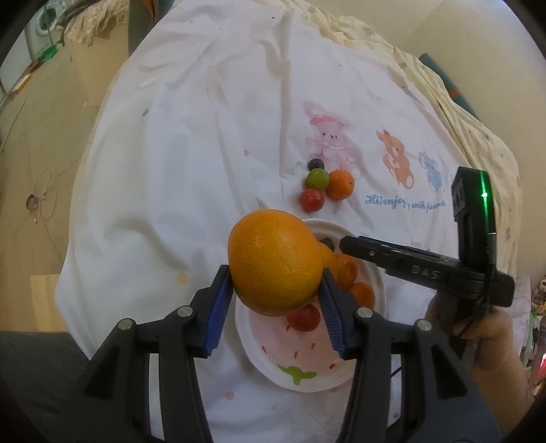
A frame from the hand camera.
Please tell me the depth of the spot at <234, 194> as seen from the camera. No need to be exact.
224 millimeters
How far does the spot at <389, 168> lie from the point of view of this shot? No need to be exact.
354 millimeters
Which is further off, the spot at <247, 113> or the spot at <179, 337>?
the spot at <247, 113>
